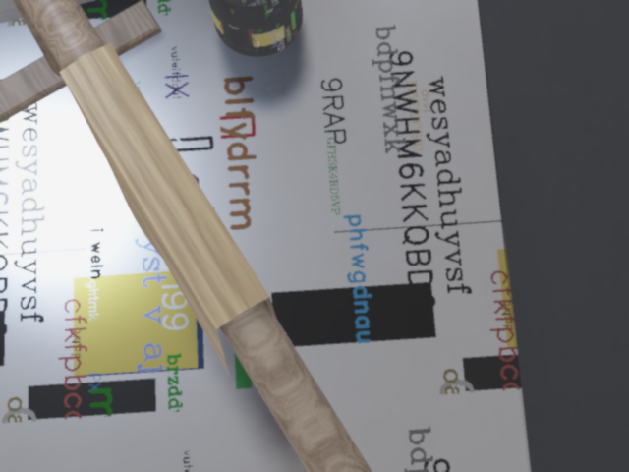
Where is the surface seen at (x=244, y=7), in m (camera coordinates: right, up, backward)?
(-0.053, 0.171, -0.934)

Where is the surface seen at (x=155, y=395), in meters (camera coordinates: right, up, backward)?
(-0.120, -0.121, -0.944)

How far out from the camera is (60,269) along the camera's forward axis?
0.975 m

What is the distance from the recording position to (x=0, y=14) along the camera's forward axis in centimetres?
102.6

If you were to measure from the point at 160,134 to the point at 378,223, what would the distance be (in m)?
0.337

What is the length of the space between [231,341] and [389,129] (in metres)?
0.394

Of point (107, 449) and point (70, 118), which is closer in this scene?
point (107, 449)

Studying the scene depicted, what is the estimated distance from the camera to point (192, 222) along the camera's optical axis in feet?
2.150

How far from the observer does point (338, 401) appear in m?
0.939

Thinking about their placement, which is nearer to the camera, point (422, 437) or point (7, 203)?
point (422, 437)

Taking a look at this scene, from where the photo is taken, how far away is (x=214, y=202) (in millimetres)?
988

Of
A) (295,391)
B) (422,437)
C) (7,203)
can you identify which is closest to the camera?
(295,391)

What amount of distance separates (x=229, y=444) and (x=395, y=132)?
280 mm

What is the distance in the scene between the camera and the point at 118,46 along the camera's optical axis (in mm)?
1016

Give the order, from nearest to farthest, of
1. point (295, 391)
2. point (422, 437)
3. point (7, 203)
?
point (295, 391)
point (422, 437)
point (7, 203)

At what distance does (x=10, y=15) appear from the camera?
3.383ft

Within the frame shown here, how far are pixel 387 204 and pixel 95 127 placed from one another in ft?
1.168

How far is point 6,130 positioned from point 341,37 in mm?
283

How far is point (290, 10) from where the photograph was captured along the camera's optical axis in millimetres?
969

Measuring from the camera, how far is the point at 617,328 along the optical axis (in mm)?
1654

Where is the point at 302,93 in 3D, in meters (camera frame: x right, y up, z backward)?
(-0.010, 0.115, -1.012)

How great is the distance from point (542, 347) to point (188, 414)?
0.814m

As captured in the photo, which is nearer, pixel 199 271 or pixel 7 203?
pixel 199 271
